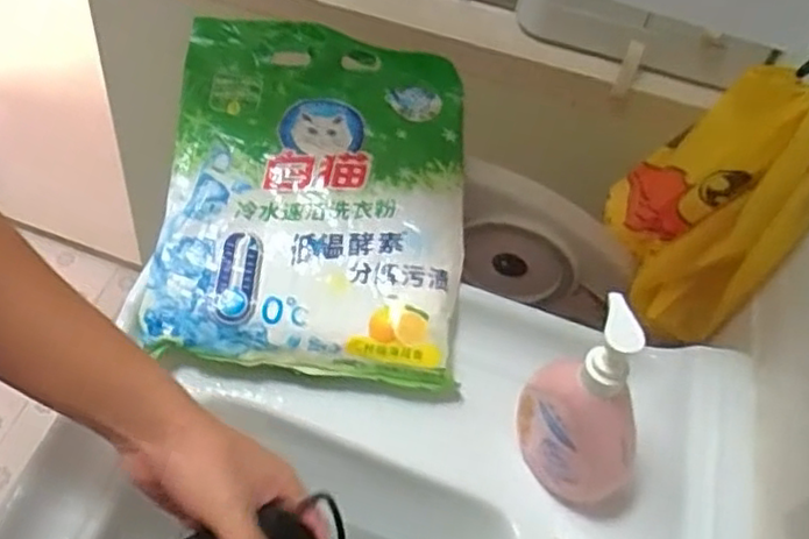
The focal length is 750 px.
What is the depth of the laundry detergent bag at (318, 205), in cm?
66.5
